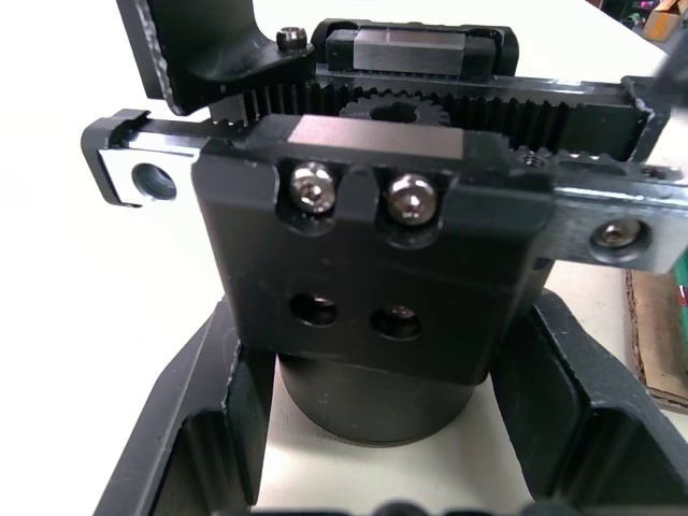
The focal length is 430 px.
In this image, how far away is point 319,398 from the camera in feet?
0.256

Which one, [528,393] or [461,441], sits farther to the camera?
[461,441]

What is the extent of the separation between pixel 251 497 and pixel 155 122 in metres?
0.059

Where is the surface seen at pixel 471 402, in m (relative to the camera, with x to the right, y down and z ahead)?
(0.028, 0.033, 0.094)

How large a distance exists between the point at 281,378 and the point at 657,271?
7.4cm

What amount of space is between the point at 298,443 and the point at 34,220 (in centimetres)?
11.7

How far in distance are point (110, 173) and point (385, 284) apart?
44 mm

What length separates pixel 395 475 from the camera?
0.270 ft

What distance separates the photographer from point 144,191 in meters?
0.063

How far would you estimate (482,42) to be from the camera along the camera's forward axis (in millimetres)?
67

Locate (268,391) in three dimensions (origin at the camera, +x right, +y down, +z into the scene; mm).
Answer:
(-14, 24, 76)

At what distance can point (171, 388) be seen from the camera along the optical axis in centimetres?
6.0

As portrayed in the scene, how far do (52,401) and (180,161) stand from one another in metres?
0.069

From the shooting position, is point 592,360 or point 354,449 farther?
point 354,449

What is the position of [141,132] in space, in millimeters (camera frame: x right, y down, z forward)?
(-30, -18, 62)

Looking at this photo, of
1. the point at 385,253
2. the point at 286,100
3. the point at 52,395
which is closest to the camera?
the point at 385,253

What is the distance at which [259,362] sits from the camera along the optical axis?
71 millimetres

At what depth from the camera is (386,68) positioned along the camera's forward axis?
6.9cm

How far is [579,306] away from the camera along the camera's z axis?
0.113 meters

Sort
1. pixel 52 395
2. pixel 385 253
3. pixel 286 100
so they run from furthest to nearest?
1. pixel 52 395
2. pixel 286 100
3. pixel 385 253

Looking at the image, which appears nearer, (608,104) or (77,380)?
(608,104)

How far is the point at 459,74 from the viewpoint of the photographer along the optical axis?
0.221 feet

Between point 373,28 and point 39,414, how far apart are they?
10.2 cm
